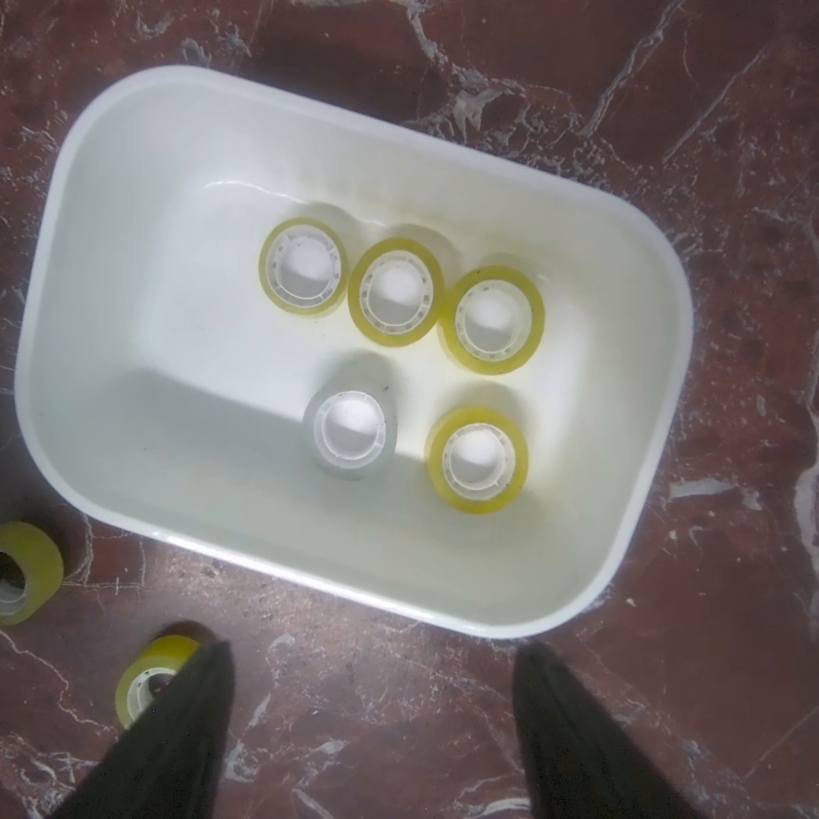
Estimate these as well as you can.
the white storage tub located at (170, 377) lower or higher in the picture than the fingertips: higher
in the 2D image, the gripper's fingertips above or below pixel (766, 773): above
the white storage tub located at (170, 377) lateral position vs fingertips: left by 0.11 m
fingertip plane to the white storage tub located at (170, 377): 0.16 m
